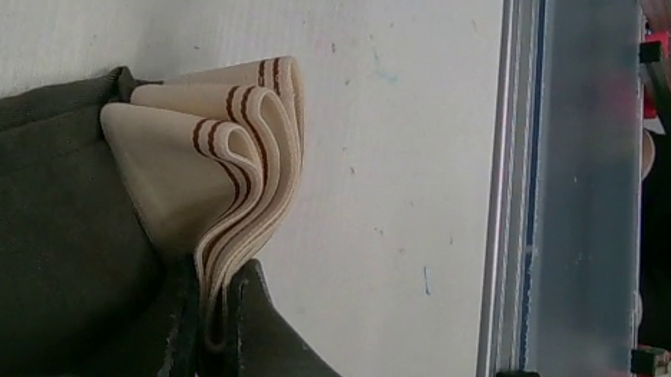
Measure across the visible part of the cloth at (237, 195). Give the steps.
True span ≈ 4.0 cm
Opposite edges: (148, 232), (299, 170)
Span in the image = √((299 − 148)² + (232 − 170)²) = 163 px
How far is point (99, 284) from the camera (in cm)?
12.6
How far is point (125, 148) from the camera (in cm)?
12.9
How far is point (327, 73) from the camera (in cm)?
21.7
